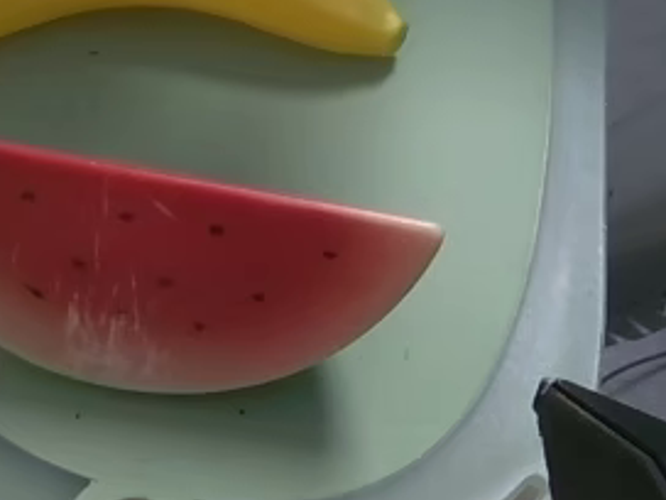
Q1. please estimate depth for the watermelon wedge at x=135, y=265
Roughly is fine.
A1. 8 inches.

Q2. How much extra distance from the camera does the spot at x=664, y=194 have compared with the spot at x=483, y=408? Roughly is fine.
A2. 9 inches.

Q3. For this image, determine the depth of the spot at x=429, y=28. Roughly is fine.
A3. 12 inches.

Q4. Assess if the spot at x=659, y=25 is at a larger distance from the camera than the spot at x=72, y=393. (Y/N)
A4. Y.

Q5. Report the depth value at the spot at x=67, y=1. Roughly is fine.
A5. 12 inches.

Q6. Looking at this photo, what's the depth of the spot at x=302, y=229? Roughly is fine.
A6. 8 inches.

